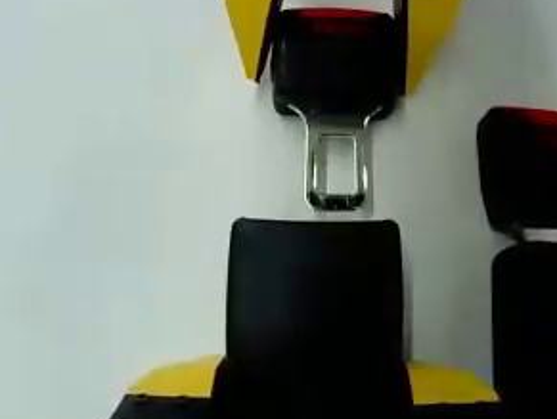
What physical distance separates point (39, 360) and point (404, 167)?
163 millimetres

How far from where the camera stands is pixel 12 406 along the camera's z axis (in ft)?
0.413

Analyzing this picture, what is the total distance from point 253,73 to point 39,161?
107mm

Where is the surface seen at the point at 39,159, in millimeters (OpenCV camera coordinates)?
(-111, -20, 163)

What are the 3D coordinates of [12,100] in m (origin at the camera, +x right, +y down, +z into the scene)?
(-0.145, -0.054, 0.179)

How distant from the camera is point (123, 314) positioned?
13.7 centimetres

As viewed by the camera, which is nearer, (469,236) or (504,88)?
(469,236)

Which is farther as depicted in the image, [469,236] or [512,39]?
[512,39]

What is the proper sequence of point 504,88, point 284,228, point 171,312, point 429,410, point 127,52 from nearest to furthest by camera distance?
1. point 429,410
2. point 284,228
3. point 171,312
4. point 504,88
5. point 127,52

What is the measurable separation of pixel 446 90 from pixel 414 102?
17 mm

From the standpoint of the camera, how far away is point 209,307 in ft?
0.447

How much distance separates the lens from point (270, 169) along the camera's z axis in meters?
0.152

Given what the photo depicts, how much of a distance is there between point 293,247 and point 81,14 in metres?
0.193

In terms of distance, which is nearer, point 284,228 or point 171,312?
point 284,228

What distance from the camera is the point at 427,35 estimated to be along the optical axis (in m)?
0.135

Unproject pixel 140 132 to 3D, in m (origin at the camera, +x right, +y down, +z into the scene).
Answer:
(-0.059, -0.031, 0.163)

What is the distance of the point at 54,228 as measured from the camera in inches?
5.94

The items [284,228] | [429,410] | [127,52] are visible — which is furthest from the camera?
[127,52]

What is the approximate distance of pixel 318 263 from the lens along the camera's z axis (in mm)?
105

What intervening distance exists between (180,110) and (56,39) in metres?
0.104

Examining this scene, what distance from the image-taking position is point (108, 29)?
0.619 feet

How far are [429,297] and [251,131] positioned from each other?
0.092 meters

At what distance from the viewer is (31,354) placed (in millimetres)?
133
